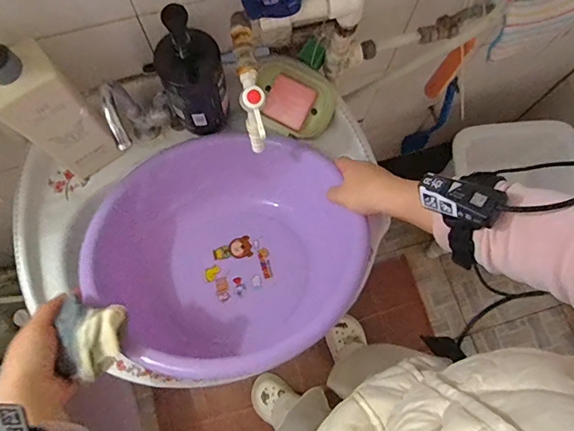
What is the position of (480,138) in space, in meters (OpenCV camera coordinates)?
(0.469, -0.188, 1.092)

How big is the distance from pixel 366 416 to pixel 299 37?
516 mm

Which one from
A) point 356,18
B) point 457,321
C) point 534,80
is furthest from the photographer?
point 457,321

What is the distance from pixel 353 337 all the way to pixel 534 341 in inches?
19.52

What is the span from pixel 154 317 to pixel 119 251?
0.324 ft

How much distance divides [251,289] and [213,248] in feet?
0.29

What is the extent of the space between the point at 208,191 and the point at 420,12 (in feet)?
1.35

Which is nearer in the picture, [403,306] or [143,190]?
[143,190]

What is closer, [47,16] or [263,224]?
[47,16]

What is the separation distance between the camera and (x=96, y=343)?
431 mm

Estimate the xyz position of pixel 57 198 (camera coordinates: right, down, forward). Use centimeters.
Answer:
(-33.2, -2.4, 64.1)

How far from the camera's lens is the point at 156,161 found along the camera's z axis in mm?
623

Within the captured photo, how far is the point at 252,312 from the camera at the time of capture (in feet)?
1.90

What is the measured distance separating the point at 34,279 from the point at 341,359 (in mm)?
783

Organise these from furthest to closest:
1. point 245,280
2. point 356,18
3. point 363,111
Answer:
point 363,111 > point 245,280 > point 356,18

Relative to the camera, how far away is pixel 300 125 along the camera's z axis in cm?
64.6

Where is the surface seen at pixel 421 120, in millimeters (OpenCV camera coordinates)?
(370, -263, 1240)

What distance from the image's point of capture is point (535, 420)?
191mm

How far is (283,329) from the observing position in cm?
50.6

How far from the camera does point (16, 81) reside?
45.5cm

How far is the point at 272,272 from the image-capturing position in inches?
24.18

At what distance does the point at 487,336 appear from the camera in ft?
4.35

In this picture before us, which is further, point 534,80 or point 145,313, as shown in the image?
point 534,80
